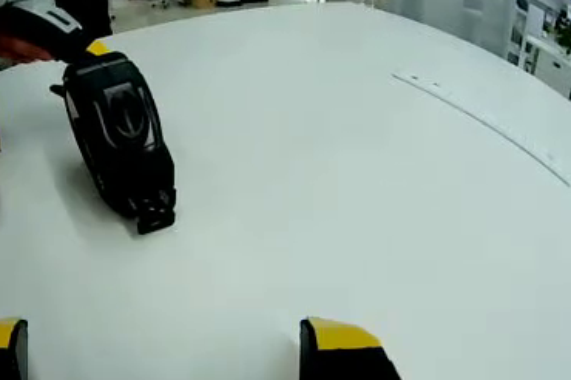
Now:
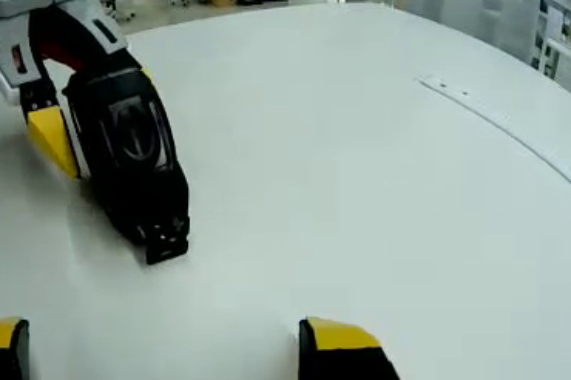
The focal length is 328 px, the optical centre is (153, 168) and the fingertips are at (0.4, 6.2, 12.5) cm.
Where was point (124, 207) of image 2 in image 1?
[116, 183]
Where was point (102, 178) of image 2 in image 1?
[98, 157]
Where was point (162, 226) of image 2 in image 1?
[151, 199]
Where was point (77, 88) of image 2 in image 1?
[73, 77]
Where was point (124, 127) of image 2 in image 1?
[117, 107]
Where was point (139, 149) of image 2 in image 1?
[131, 127]
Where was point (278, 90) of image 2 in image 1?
[257, 83]
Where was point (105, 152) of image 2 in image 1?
[100, 131]
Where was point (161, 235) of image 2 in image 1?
[150, 207]
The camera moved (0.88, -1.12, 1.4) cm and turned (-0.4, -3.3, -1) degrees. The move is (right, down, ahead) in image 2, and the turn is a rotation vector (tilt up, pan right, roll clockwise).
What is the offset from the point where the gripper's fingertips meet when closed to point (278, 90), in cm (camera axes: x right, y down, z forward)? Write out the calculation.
Match in image 1: (257, 83)
Lens distortion: small
Without the rotation = (257, 83) rotated by (0.4, 3.3, 1) degrees = (280, 81)
Shift in y = 81 - 90 = -9 px, too small to triangulate
Estimated depth ~ 31.1 cm
Right of the camera ~ 12.8 cm
Down from the camera ~ -8.0 cm
Offset = (right, down, depth) - fingertips = (12.8, -8.0, 31.1) - (0.4, 6.2, 12.5) = (12.4, -14.2, 18.6) cm
Would the fingertips close on that exact spot? no
